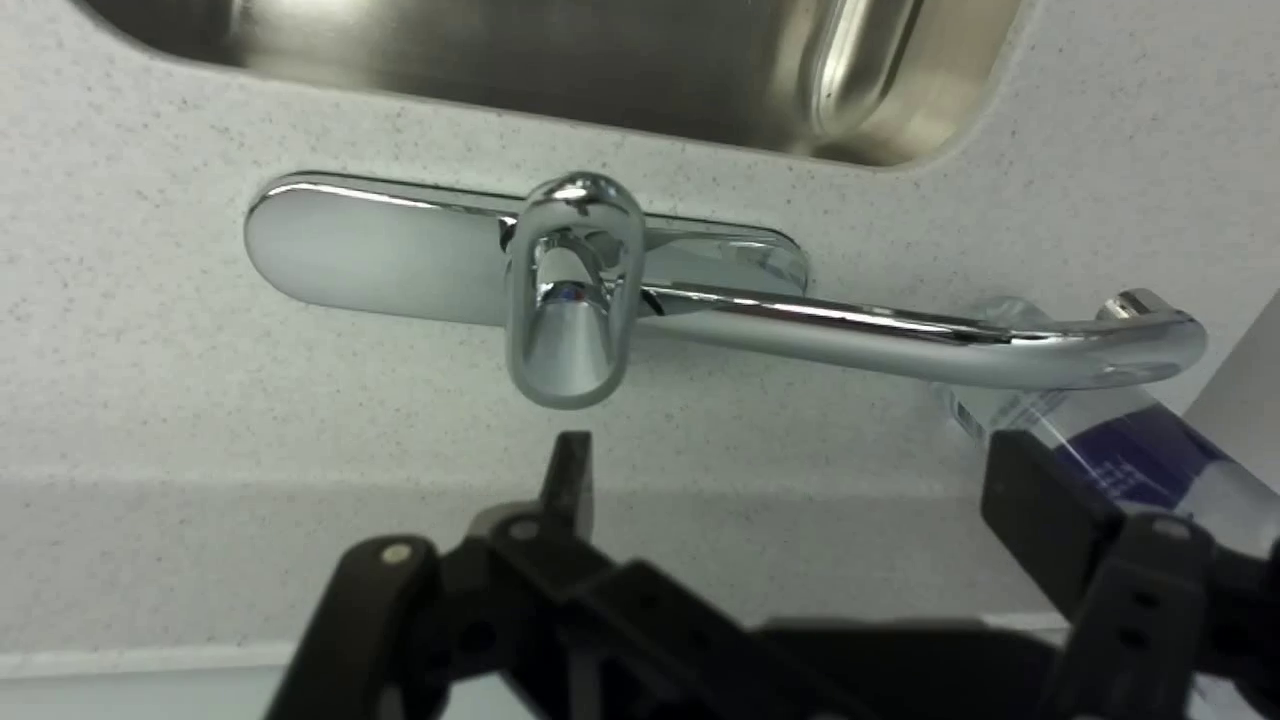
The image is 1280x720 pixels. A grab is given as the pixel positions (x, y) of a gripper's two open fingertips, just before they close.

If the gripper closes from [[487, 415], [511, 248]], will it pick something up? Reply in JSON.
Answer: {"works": false, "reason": "slips"}

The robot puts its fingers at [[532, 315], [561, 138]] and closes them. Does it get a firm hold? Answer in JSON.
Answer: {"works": false, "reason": "finger_hits_object"}

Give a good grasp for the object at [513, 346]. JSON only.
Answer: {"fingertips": [[452, 326], [670, 357]]}

